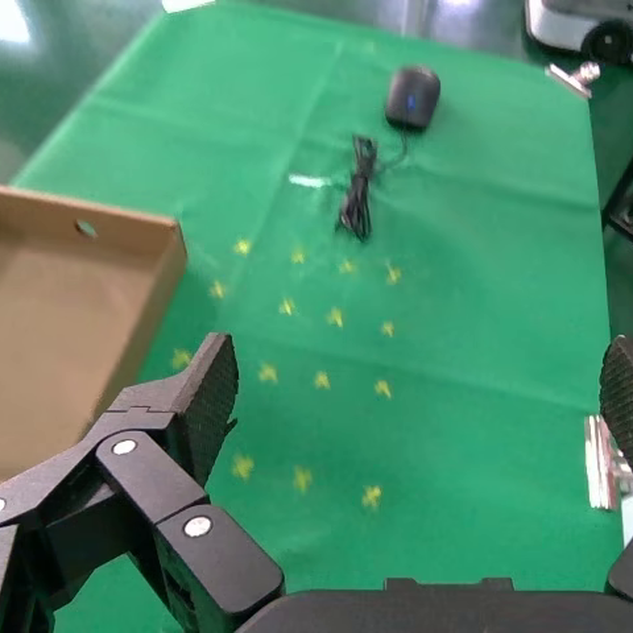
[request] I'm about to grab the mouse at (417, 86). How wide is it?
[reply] 5.6 centimetres.
